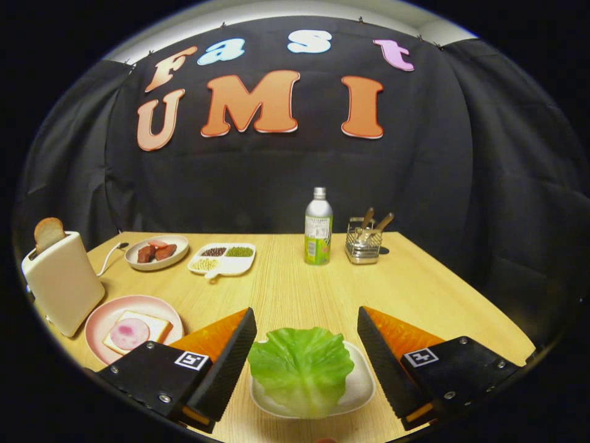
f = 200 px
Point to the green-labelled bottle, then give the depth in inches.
(318, 227), 18 inches
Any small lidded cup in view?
no
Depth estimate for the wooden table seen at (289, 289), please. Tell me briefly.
Roughly 15 inches.
